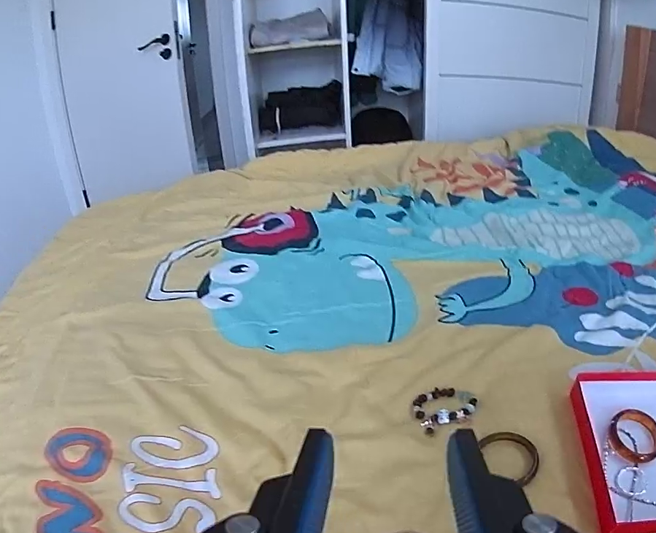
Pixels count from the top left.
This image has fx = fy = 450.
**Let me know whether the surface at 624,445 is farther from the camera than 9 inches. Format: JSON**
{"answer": true}

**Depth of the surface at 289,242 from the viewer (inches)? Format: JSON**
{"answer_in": 34.6}

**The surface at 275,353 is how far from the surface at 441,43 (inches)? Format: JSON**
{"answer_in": 54.0}

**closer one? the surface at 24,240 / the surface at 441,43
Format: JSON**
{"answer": "surface at 441,43"}

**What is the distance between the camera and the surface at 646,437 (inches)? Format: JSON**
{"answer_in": 16.0}

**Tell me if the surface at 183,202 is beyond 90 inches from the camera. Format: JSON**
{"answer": false}

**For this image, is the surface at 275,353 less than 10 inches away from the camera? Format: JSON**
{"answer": false}

